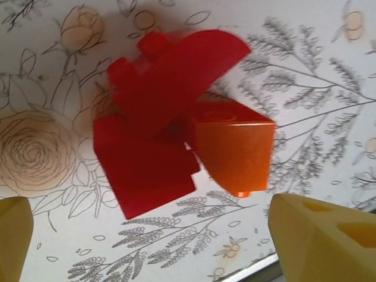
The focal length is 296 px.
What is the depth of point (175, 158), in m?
0.11
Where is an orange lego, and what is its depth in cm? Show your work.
Position in the image: (233, 146)
Edge pixels: (188, 141), (271, 154)
Span in the image = sqrt((271 - 188)**2 + (154 - 141)**2) = 84 px
True span ~ 3.3 cm
Distance from the camera = focal length * true span / span in the image = 296 * 3.3 / 84 = 11.6 cm
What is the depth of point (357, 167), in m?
0.16
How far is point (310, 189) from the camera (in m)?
0.16
